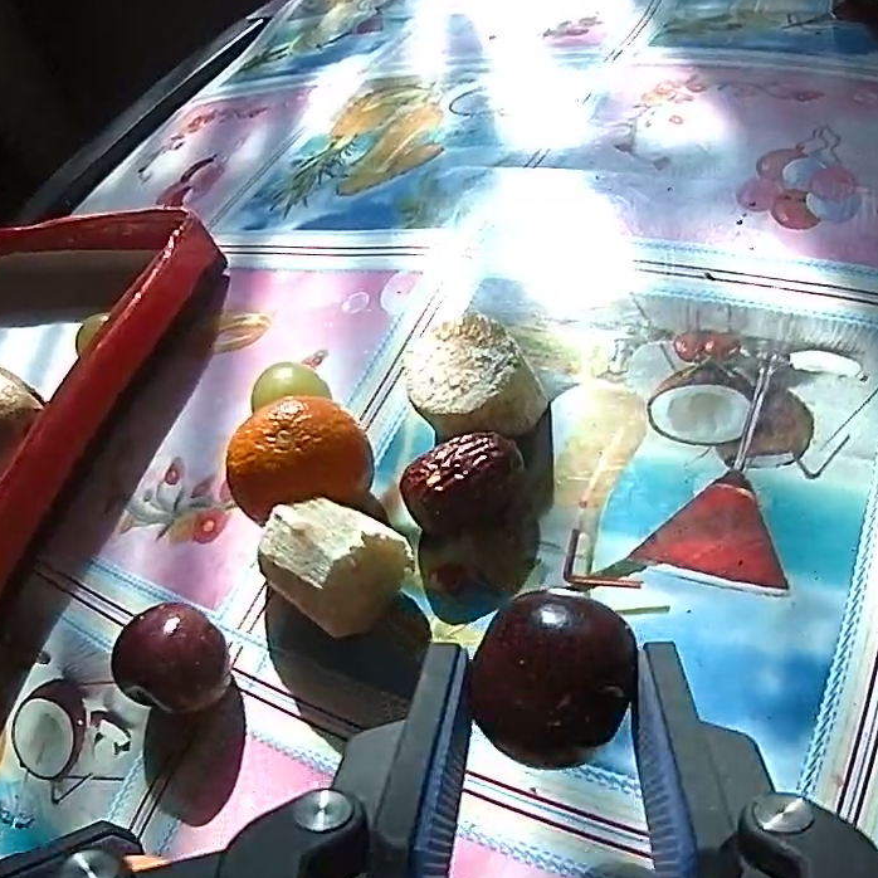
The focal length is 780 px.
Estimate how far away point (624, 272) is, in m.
0.224
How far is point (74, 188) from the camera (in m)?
0.389
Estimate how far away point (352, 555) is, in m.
0.158
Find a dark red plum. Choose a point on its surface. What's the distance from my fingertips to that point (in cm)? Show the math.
Where the fingertips would meet: pixel (551, 688), depth: about 12.9 cm
Dark red plum: pixel (552, 677), depth: about 11.2 cm
Ahead = object depth - fingertip depth = 11.2 - 12.9 = -1.7 cm
Right of the fingertips: about 0.0 cm
Down from the fingertips: about -0.7 cm
Total distance = sqrt(ahead^2 + right^2 + down^2) = sqrt((-1.7)^2 + 0.0^2 + (-0.7)^2) = 1.8 cm
